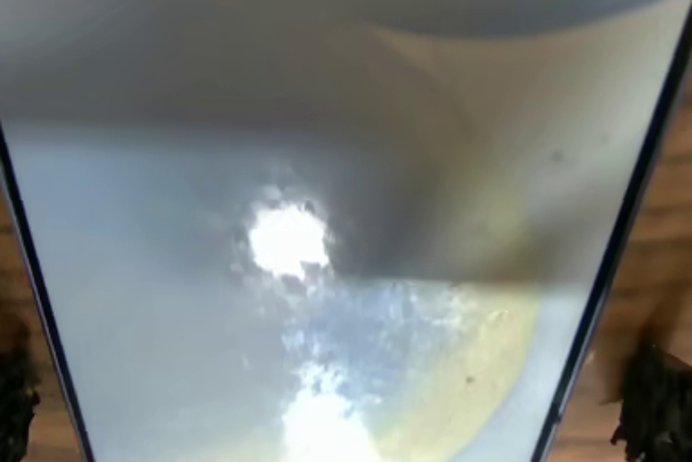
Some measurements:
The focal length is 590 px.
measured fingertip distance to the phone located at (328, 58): 2.2in
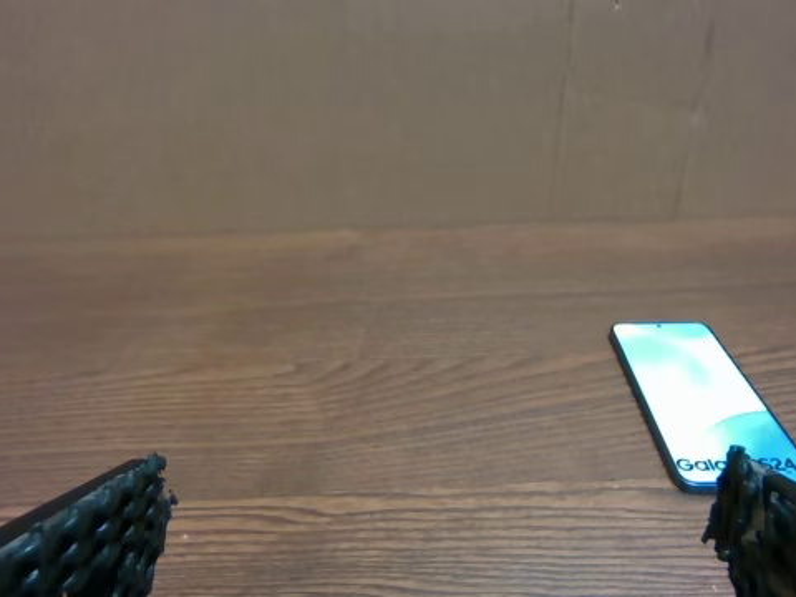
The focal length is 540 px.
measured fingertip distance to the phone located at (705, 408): 11.9in
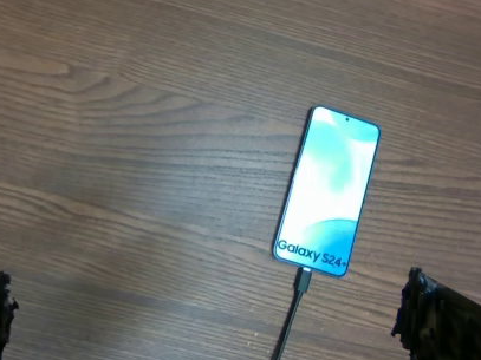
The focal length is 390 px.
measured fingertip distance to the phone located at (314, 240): 11.7in
